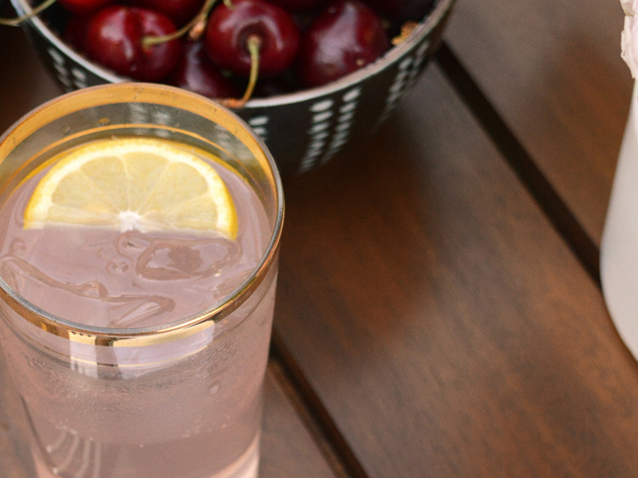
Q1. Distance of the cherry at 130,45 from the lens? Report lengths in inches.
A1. About 16.7 in from the camera.

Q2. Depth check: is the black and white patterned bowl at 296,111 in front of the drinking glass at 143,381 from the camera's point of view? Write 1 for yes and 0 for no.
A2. 0

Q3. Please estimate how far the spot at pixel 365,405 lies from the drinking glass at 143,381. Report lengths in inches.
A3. Best guess: 4.0 in.

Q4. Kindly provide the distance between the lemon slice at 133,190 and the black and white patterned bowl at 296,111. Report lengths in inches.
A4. 2.2 in

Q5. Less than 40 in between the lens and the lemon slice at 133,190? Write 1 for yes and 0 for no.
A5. 1

